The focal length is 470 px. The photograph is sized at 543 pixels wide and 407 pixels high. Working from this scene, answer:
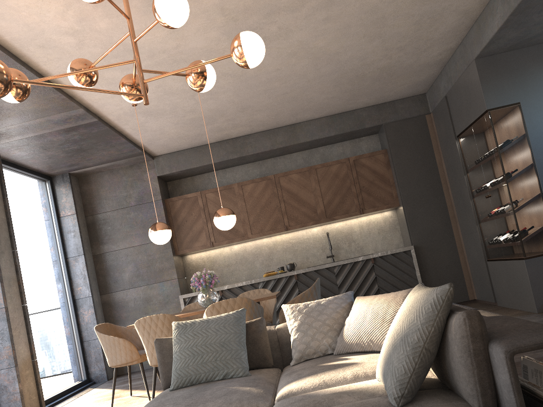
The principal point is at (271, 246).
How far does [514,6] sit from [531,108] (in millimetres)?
1268

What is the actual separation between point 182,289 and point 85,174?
2238mm

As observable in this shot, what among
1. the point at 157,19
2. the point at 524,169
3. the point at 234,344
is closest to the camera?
the point at 157,19

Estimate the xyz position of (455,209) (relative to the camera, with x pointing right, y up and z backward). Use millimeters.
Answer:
(2563, 514, -6531)

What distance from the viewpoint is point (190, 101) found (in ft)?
17.2

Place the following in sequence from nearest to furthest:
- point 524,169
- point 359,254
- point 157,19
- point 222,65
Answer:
point 157,19 < point 222,65 < point 524,169 < point 359,254

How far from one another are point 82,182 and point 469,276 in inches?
228

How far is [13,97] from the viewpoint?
2620mm

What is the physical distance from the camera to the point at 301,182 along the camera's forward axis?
22.8ft

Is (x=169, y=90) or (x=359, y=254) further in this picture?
(x=359, y=254)

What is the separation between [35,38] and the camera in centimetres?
351

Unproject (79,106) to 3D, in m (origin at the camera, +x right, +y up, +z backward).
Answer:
(-1.92, 1.40, -4.69)

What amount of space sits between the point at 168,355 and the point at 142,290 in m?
3.90

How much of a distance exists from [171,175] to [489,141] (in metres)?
4.38

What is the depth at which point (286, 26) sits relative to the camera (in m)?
4.09

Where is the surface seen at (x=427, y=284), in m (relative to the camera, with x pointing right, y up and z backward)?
(2.18, -0.53, -6.57)

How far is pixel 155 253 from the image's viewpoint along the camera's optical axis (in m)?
6.90

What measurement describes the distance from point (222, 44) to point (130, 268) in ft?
12.6

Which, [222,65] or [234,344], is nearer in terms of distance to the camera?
[234,344]

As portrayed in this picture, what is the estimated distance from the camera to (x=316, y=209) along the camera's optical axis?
6.90 meters

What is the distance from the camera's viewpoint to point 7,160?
5741 mm

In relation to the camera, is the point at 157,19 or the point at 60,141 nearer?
the point at 157,19

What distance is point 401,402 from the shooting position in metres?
1.72
